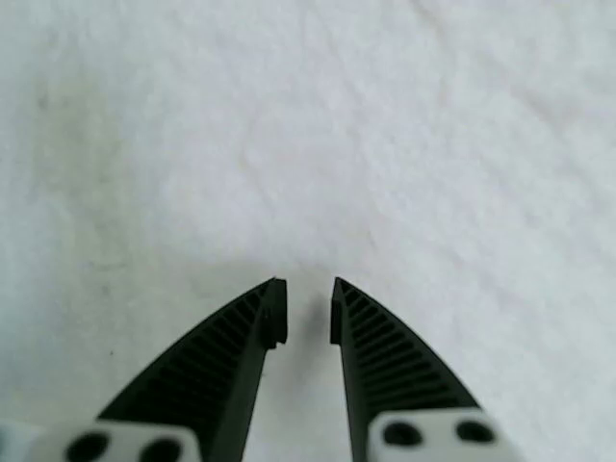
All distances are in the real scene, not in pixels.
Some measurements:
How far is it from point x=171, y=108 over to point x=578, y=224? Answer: 12.9 centimeters
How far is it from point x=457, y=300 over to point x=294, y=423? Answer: 6.3 centimeters
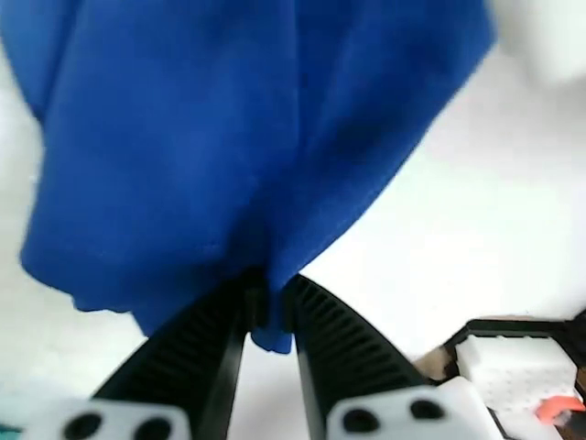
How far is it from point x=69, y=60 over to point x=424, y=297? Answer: 15.3 centimeters
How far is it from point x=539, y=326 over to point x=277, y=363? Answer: 12.9 centimeters
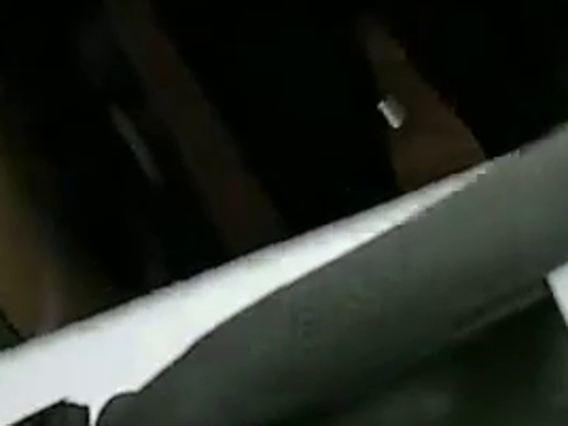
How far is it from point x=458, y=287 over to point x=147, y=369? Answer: 49.2 centimeters
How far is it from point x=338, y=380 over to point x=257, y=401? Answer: 1.0 centimeters
